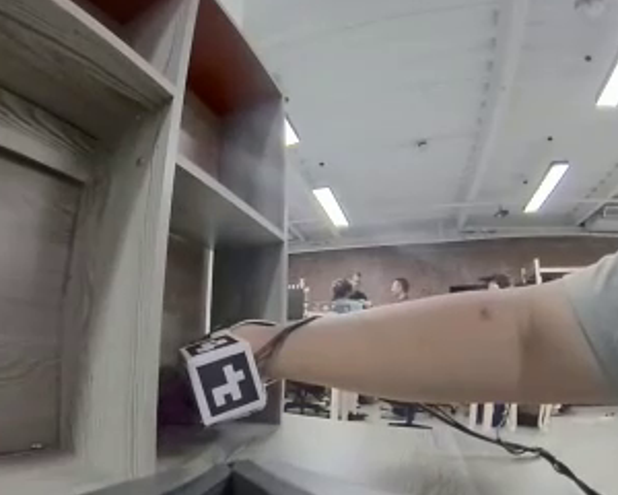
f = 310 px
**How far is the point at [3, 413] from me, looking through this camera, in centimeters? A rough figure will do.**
15 centimeters

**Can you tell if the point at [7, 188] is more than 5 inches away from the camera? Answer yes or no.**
yes

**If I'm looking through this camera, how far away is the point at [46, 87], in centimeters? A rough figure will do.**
20 centimeters

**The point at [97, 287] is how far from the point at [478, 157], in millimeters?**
4400 millimeters

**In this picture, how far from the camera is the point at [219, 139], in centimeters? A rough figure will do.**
56 centimeters

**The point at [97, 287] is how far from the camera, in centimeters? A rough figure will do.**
22 centimeters

